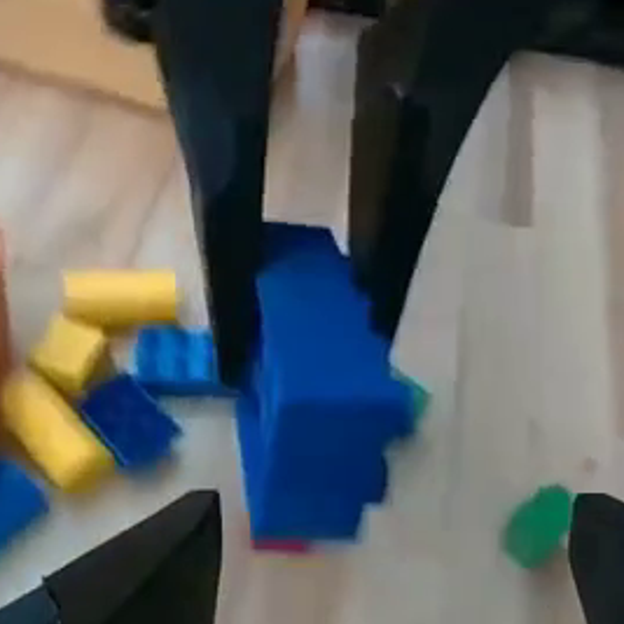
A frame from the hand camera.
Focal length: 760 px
Width-wise, the yellow block at pixel (73, 459) comes in at 3 centimetres.
The real-world length of the yellow block at pixel (73, 459) comes to approximately 7 centimetres.
The distance from the camera to the yellow block at pixel (73, 459) comes out to 35 centimetres.
From the viewpoint of this photo, the green block at pixel (541, 520) is 36 centimetres away.
Taking depth into account, the green block at pixel (541, 520) and the yellow block at pixel (73, 459) are 22 centimetres apart.
